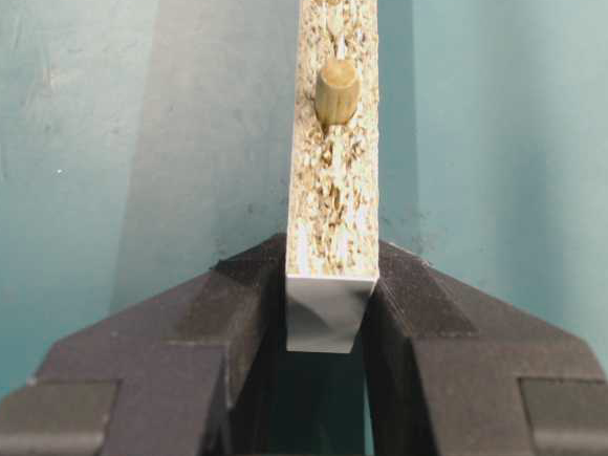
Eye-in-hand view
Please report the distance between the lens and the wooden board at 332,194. 11.6 cm
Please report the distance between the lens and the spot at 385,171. 17.8 cm
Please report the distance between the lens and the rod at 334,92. 12.6 cm
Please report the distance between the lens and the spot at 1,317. 15.9 cm
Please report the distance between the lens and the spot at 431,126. 18.4 cm
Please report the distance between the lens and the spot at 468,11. 20.0 cm
